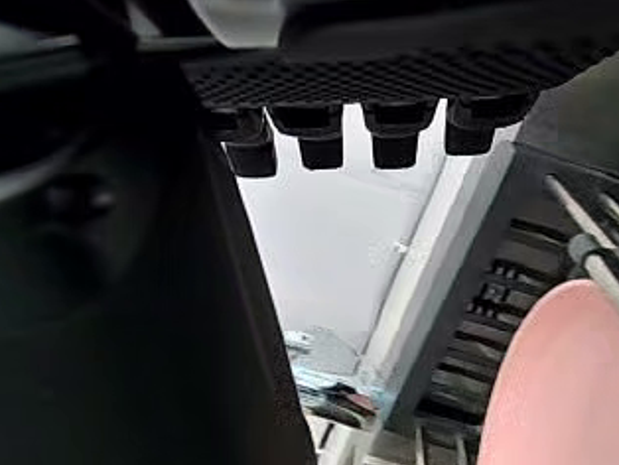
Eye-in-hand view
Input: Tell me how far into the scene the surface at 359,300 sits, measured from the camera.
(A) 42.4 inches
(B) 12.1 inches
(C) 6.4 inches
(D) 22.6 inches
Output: (D)
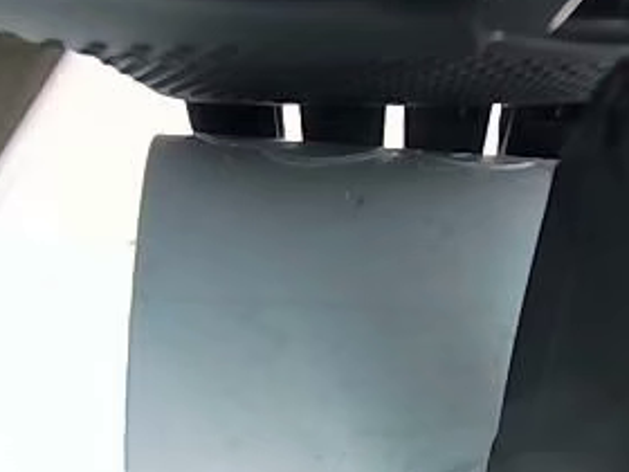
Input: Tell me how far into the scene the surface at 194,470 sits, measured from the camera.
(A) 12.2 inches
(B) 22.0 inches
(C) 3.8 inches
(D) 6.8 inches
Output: (C)
